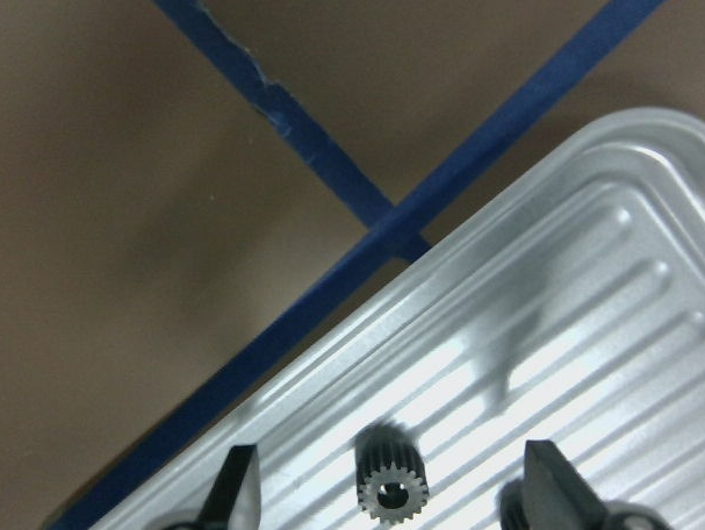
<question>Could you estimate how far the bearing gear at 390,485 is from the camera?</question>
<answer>The depth is 16.2 cm.</answer>
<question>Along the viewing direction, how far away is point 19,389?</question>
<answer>It's about 17.1 cm away.</answer>
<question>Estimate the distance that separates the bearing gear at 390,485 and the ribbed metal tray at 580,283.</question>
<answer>They're about 8.2 cm apart.</answer>
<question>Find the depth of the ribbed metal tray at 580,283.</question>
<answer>15.3 cm.</answer>
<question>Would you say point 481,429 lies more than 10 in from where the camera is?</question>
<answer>No</answer>
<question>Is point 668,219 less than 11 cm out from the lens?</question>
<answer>No</answer>
